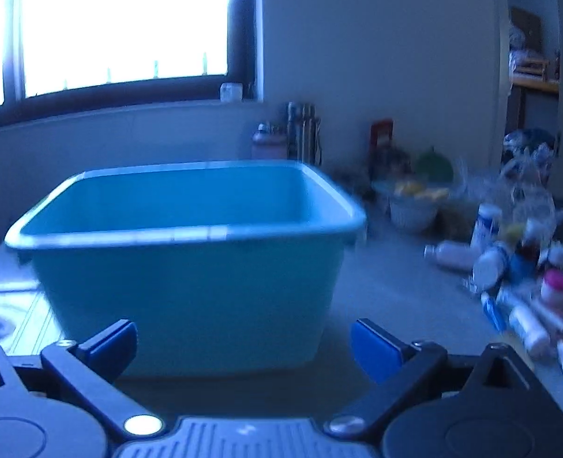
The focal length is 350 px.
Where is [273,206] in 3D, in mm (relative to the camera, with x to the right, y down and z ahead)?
(-10, -30, 459)

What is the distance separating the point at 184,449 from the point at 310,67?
2.870ft

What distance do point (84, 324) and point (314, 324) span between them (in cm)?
21.2

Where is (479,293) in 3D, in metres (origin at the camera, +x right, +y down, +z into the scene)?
(0.307, 0.096, 0.470)

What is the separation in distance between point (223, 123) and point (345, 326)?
59.6 centimetres

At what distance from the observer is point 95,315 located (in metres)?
0.264

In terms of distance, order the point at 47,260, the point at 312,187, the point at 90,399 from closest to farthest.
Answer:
the point at 90,399 < the point at 47,260 < the point at 312,187

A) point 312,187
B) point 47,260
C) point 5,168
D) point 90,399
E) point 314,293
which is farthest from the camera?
point 5,168

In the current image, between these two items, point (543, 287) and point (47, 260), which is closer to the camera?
point (47, 260)

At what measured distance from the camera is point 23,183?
75.2cm

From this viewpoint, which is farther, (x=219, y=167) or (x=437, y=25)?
(x=437, y=25)

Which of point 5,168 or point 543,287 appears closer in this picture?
point 543,287

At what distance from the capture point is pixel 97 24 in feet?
2.573

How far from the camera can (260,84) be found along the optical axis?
2.676 feet

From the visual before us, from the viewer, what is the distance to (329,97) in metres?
0.838

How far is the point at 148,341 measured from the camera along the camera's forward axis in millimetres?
287

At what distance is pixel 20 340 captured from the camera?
0.318 m

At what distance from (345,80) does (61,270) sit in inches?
31.40

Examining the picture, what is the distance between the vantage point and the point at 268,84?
31.60 inches

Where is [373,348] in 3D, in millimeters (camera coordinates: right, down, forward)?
(31, 39, 110)

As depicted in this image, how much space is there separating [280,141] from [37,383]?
72.7 cm

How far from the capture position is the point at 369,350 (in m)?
0.113

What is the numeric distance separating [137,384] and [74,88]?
2.905 ft
